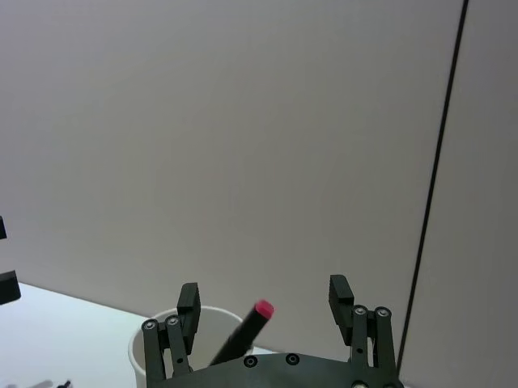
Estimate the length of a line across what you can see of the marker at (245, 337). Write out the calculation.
Real size ≈ 1.5 cm
Opposite edges: (234, 329), (252, 343)
Apparent size = √((252 − 234)² + (343 − 329)²) = 23 px
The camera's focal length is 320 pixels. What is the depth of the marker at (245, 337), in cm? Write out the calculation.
Depth = focal length × real size / apparent size = 320 × 1.5 / 23 = 20.9 cm
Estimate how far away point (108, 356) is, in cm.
36.6
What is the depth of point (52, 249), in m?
0.479
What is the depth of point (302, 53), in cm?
29.9
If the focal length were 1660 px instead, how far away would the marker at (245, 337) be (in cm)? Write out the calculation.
Depth = focal length × real size / apparent size = 1660 × 1.5 / 23 = 108.3 cm
